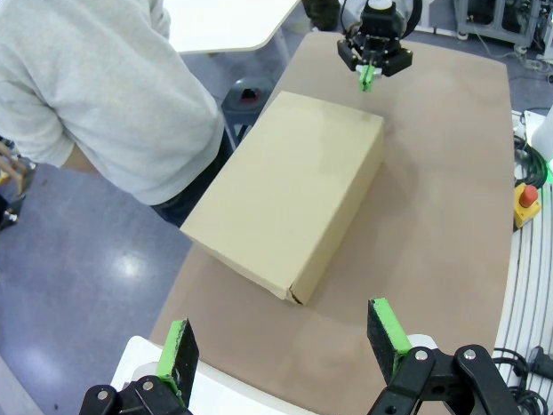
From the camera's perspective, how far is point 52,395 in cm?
154.3

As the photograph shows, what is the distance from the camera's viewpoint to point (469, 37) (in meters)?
1.922

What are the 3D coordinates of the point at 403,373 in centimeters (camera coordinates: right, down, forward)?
(4.0, 5.3, 8.8)

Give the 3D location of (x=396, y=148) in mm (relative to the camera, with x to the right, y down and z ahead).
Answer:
(247, -122, 630)

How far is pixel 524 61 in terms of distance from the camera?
1699mm

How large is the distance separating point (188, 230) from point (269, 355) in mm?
249

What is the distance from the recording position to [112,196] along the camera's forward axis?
2139mm

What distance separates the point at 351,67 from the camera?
1.605ft

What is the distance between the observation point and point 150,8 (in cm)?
53.1

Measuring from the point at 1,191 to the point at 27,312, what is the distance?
1.717 meters

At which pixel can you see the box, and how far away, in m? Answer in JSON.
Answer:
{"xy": [288, 194], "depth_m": 0.500}

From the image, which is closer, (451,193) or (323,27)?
(451,193)

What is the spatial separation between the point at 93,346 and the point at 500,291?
205.9 cm

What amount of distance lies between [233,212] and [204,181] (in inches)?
12.93

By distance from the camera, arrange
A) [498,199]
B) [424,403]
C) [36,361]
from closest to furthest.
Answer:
1. [424,403]
2. [498,199]
3. [36,361]

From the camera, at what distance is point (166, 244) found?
1.840 metres

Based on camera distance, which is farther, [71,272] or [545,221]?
[71,272]

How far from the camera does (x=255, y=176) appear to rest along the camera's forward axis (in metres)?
0.531
